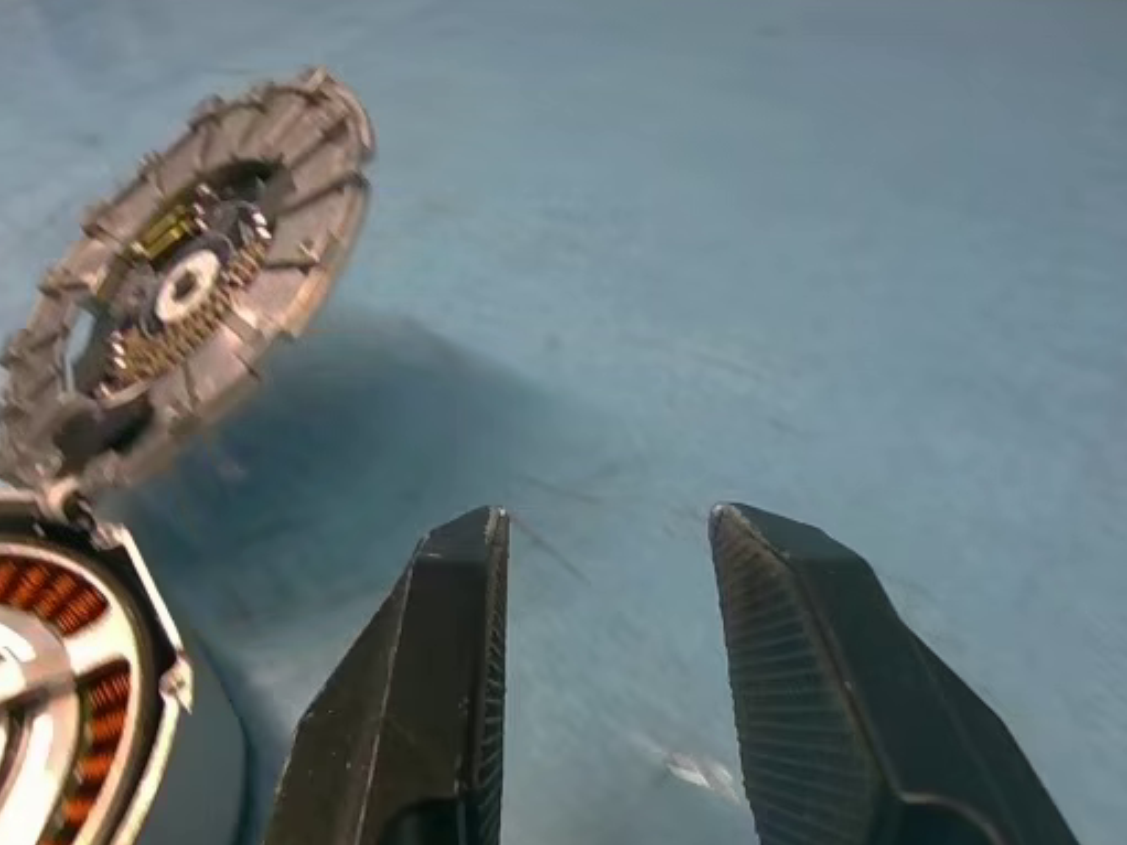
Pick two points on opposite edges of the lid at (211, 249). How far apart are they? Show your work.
Physical size ≈ 9.4 cm
Edges: (18, 484), (345, 88)
Size in the image = sqrt((345 - 18)^2 + (484 - 88)^2) = 514 px
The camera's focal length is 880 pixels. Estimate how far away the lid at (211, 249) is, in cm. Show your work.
Depth = focal length * physical size / size in the image = 880 * 9.4 / 514 = 16.1 cm
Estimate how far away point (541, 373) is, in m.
0.206
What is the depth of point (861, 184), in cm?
24.5
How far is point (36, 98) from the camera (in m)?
0.379
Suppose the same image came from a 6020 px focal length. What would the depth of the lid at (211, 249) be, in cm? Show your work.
Depth = focal length * physical size / size in the image = 6020 * 9.4 / 514 = 110.1 cm
